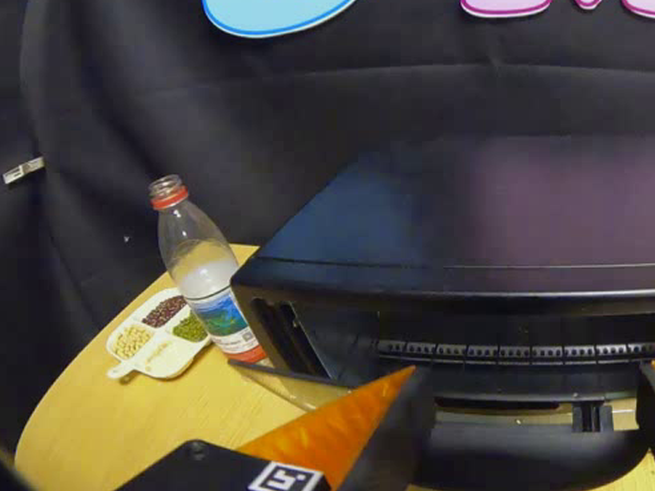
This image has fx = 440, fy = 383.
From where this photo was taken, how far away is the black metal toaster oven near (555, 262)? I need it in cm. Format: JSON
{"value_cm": 16.5}

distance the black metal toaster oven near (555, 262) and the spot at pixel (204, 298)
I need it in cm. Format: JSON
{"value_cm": 26.5}

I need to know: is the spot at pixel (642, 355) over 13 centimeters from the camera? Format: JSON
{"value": true}

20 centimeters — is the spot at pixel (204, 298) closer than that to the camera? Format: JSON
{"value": false}

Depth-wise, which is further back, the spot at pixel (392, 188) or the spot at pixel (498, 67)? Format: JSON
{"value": "spot at pixel (498, 67)"}

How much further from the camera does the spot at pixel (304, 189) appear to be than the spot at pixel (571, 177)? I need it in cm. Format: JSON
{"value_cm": 43.3}

